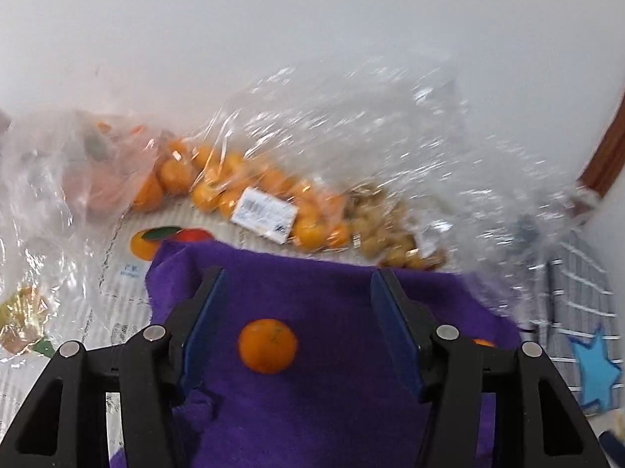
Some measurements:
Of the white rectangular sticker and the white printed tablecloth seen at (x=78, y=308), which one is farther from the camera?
the white rectangular sticker

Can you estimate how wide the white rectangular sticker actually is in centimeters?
about 4.1 cm

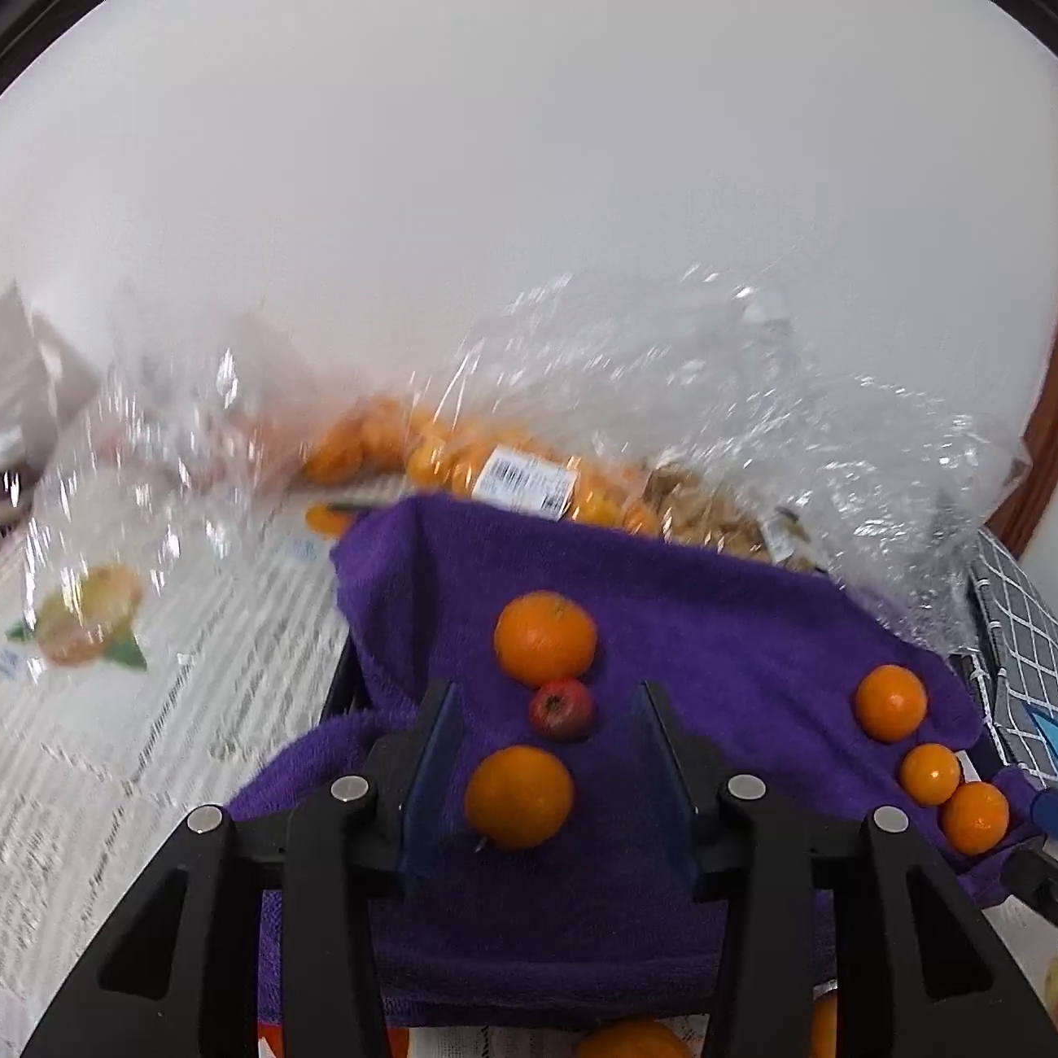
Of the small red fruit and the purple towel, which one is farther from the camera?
the purple towel

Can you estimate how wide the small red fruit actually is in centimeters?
about 2.5 cm

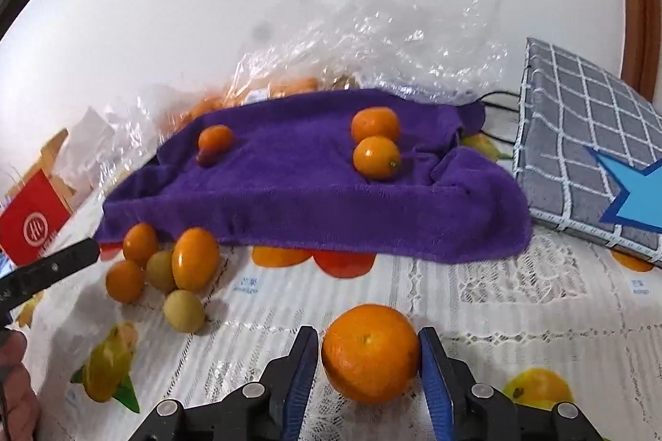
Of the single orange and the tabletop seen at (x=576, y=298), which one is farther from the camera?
the tabletop

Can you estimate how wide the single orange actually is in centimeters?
about 3.7 cm

